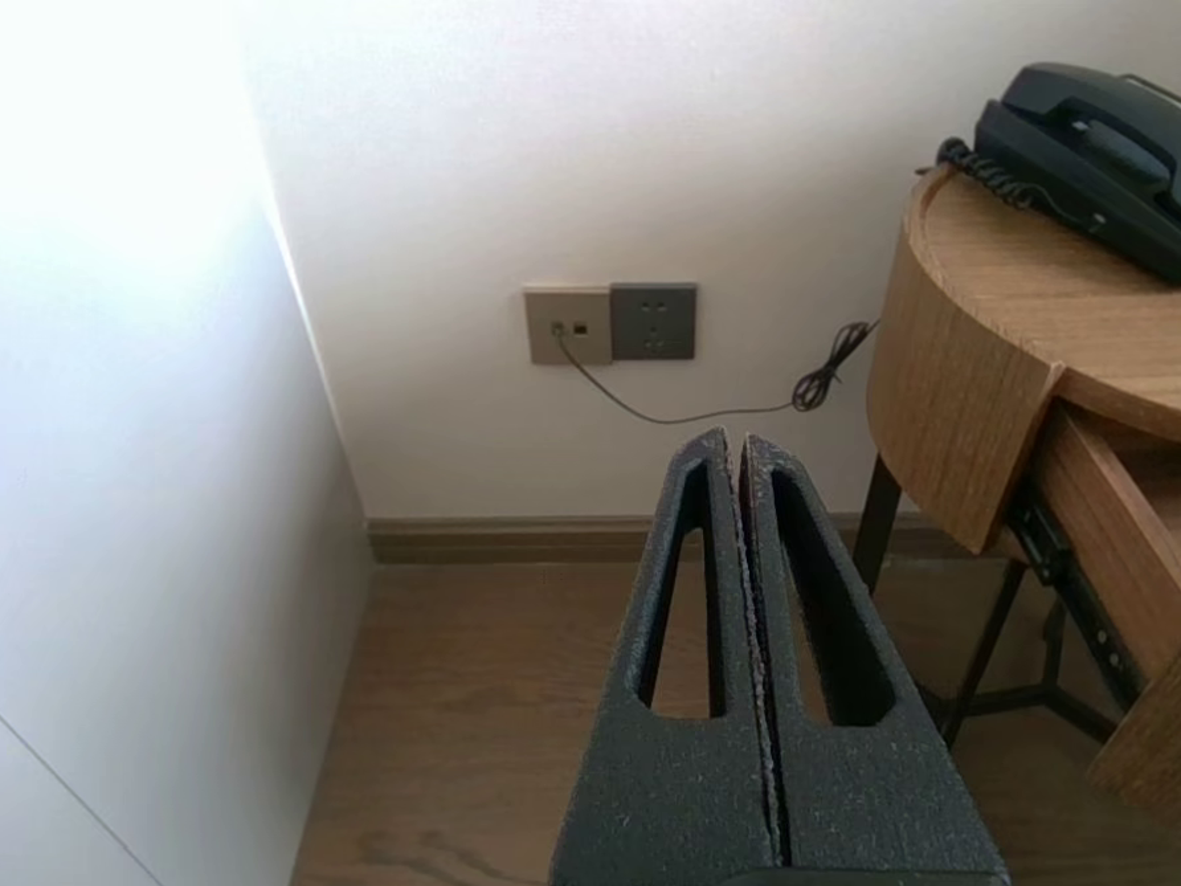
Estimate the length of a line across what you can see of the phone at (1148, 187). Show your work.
True size: about 10.5 cm
Edge pixels: (1125, 255), (1180, 100)
Size in the image = sqrt((1180 - 1125)^2 + (255 - 100)^2) = 164 px
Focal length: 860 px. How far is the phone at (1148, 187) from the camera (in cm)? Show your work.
Depth = focal length * true size / size in the image = 860 * 10.5 / 164 = 55.1 cm
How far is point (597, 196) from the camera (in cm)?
81.3
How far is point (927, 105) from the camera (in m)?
0.755
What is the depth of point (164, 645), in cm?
59.9
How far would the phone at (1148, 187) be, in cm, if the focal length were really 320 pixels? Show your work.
Depth = focal length * true size / size in the image = 320 * 10.5 / 164 = 20.5 cm
